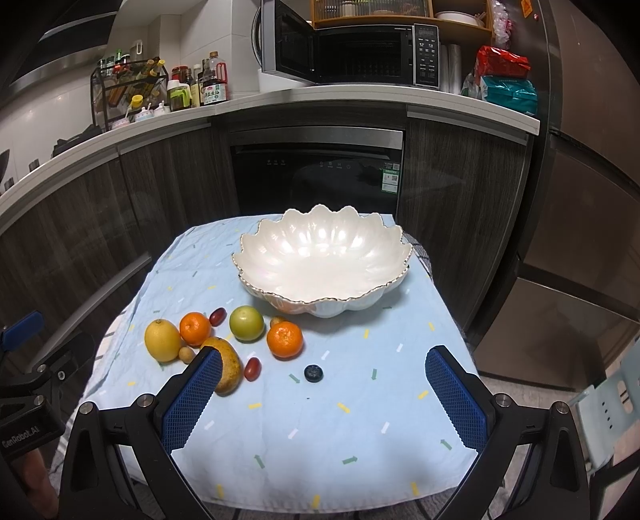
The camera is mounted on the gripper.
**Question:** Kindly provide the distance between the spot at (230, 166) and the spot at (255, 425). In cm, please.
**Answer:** Approximately 83.4 centimetres.

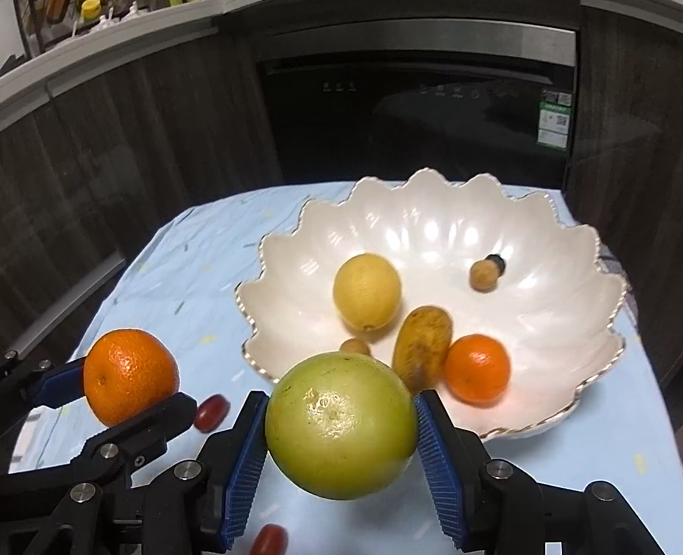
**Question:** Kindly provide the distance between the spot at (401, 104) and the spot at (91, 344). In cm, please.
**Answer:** Approximately 54.8 centimetres.

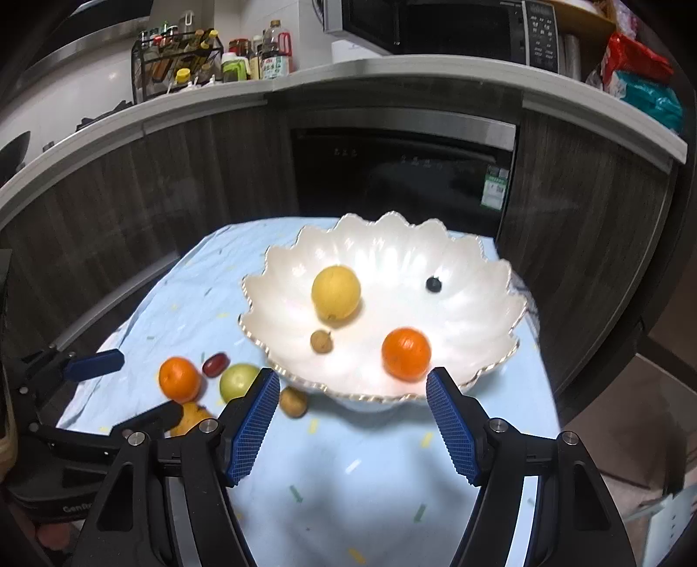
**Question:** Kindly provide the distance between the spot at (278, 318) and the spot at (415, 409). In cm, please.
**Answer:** Approximately 16.3 centimetres.

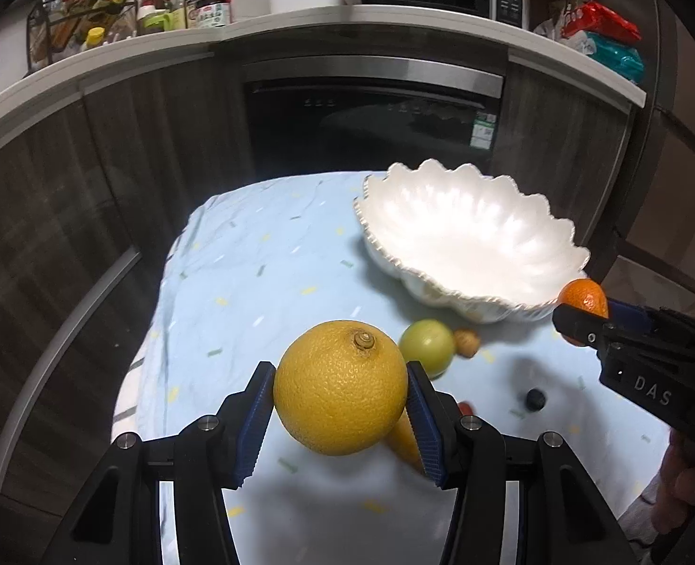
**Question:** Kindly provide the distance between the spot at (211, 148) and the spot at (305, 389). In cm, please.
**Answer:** Approximately 69.5 centimetres.

